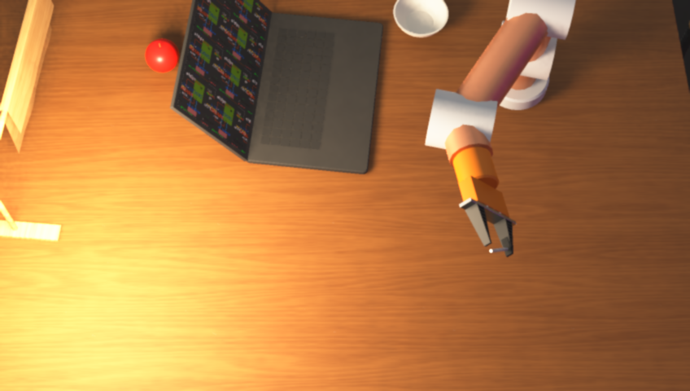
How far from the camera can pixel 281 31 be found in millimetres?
2098

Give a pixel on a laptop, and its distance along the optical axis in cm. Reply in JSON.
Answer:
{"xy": [280, 85], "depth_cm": 204.5}

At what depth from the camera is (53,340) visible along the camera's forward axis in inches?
71.87

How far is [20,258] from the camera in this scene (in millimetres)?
1891

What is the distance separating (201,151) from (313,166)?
0.707 feet

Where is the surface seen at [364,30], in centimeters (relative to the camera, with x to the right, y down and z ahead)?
(4.0, -32.8, 210.3)

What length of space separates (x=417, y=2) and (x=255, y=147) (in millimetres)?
459

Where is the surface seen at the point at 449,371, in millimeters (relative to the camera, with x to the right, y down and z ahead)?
(179, 301, 1811)

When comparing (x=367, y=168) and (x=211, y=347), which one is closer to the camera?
(x=211, y=347)

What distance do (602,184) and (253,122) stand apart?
66.6 centimetres

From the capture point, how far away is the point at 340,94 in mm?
2037

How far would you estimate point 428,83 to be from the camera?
2065 millimetres

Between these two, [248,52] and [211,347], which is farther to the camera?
[248,52]

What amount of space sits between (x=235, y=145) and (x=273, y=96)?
144 mm

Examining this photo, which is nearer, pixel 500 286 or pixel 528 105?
pixel 500 286

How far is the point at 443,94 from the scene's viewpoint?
1708 millimetres

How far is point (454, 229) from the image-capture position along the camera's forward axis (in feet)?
6.33

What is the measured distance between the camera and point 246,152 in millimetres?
1972
